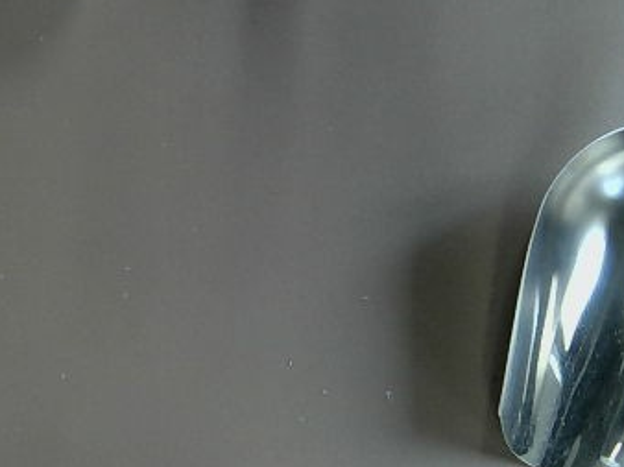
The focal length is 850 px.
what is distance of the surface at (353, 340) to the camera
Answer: roughly 0.371m
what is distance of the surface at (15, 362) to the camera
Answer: roughly 0.357m
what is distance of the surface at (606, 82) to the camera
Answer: roughly 0.404m
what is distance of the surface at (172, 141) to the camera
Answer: roughly 0.383m
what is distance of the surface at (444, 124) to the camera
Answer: roughly 0.394m
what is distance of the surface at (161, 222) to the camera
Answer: roughly 0.375m
